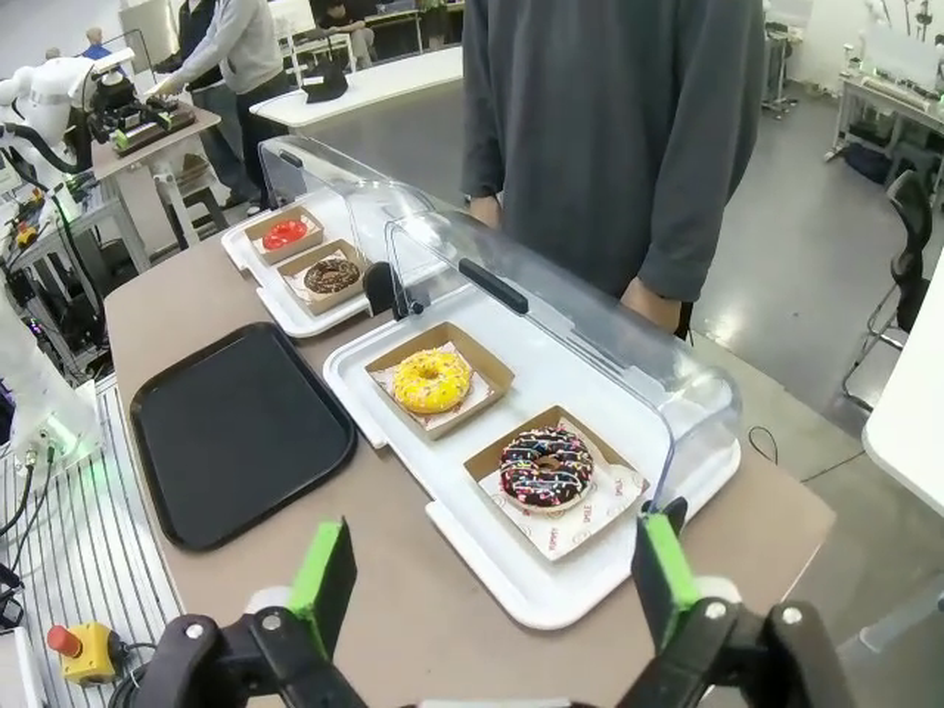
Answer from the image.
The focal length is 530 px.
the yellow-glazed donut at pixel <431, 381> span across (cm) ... 8.8
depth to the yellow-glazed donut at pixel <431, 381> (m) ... 0.605
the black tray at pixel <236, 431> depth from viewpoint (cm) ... 63.6
